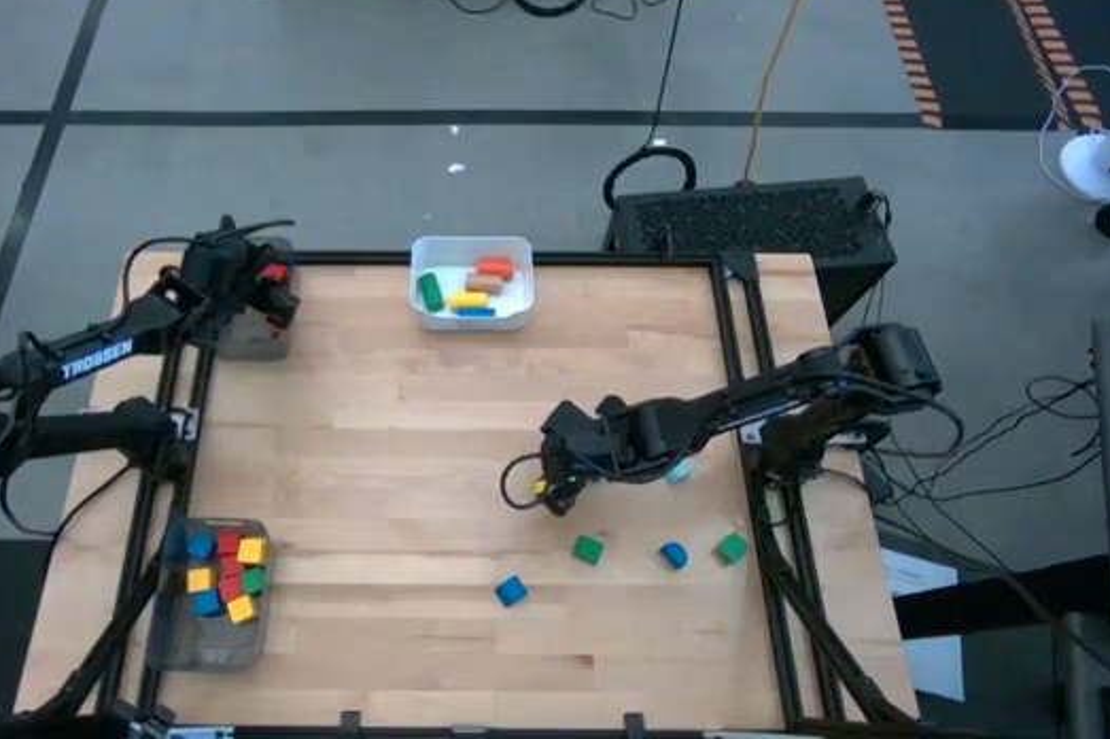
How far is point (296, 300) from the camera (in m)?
0.99
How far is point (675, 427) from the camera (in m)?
0.74
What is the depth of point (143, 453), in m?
0.91
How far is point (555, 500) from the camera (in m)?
0.89
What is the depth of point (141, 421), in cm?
89.9
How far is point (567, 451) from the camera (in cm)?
77.6
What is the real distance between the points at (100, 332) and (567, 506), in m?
0.61
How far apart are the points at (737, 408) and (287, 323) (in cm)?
62.6
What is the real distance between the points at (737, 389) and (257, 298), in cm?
66.6
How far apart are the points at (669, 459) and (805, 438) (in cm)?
22.8
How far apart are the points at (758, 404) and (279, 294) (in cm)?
65.4
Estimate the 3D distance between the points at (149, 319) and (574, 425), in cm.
54.6
